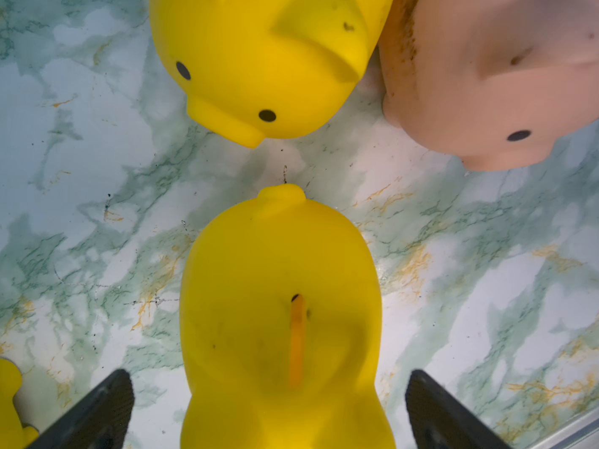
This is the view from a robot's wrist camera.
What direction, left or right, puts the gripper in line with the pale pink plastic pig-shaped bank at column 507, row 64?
Right
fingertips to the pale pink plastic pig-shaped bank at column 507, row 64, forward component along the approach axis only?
1.9 in
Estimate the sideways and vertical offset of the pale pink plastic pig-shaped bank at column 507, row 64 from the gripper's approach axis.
Right 3.3 in; up 3.5 in
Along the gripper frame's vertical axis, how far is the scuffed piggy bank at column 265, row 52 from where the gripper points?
Up 3.7 in
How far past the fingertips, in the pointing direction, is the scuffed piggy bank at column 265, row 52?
1.9 in
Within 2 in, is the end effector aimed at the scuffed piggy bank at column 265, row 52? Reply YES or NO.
NO
